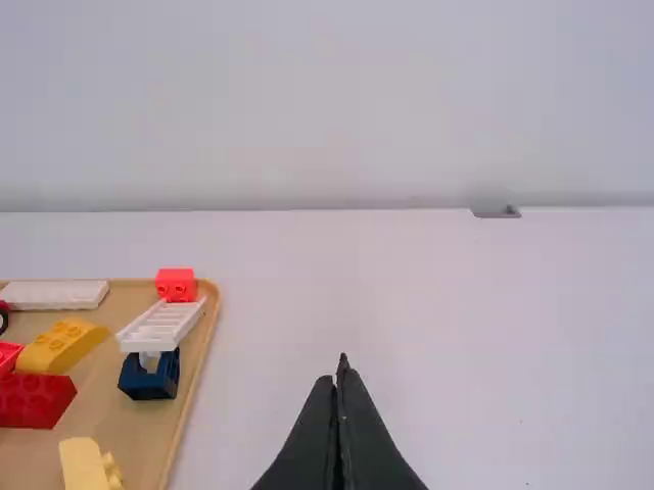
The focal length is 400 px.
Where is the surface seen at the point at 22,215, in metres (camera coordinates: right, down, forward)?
(-0.434, -0.046, 0.547)

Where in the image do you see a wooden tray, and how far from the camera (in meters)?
(143, 439), 0.276 meters

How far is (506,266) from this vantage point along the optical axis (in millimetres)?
455

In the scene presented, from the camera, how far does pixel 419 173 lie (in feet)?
1.885

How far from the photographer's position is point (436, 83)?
509mm

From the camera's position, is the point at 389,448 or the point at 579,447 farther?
the point at 579,447

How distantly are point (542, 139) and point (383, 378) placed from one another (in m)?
0.425

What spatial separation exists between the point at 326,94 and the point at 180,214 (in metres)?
0.258

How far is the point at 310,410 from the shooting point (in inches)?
2.81

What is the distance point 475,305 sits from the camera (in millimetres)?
399

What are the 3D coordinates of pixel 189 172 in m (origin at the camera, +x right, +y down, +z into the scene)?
(-0.206, -0.108, 0.560)

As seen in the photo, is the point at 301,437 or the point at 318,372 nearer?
the point at 301,437

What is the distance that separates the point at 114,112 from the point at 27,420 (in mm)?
385

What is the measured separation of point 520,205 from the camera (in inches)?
23.98

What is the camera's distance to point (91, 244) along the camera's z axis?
488mm

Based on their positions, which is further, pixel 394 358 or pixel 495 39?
pixel 495 39

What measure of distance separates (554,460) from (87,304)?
41.2 centimetres

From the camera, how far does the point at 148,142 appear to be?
535mm
